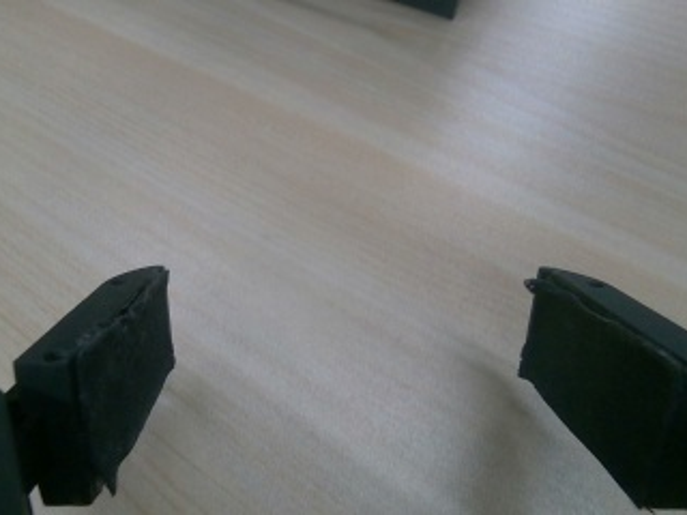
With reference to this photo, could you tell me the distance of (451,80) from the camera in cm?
17.5

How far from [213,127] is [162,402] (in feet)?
0.30

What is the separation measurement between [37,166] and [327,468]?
127mm

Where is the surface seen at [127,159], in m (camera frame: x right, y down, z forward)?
(-0.069, -0.031, 0.145)

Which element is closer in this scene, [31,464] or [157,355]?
[31,464]

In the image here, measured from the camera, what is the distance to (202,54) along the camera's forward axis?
176mm

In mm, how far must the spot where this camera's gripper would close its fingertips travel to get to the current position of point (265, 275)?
24

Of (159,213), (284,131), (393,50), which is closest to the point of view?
(159,213)

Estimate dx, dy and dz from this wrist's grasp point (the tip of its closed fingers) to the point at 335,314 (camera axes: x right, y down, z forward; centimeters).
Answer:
(-0.1, 0.8, 0.9)

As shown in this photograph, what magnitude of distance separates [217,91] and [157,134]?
2.8cm

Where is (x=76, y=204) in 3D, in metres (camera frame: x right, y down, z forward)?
(-0.081, -0.016, 0.134)

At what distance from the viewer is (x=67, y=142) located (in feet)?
0.48

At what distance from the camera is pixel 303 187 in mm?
143

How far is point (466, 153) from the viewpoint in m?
0.15

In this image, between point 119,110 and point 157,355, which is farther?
point 119,110

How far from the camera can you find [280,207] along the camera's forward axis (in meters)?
0.14

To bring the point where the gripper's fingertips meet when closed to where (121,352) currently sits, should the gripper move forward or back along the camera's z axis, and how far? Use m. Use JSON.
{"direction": "back", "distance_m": 0.042}

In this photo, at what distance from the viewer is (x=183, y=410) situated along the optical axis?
10.5 cm

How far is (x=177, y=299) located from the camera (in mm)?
120

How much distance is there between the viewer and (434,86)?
0.17 meters

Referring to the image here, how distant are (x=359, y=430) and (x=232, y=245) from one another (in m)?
0.06

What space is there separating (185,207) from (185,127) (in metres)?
0.04

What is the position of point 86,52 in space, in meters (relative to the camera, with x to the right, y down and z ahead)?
(-0.100, -0.080, 0.173)

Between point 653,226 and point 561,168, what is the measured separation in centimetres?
3.1

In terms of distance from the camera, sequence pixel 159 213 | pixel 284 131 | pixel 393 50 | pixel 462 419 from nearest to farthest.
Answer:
1. pixel 462 419
2. pixel 159 213
3. pixel 284 131
4. pixel 393 50

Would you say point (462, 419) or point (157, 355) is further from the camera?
point (462, 419)

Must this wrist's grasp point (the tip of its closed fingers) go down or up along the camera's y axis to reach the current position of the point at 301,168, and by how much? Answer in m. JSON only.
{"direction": "up", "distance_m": 0.035}
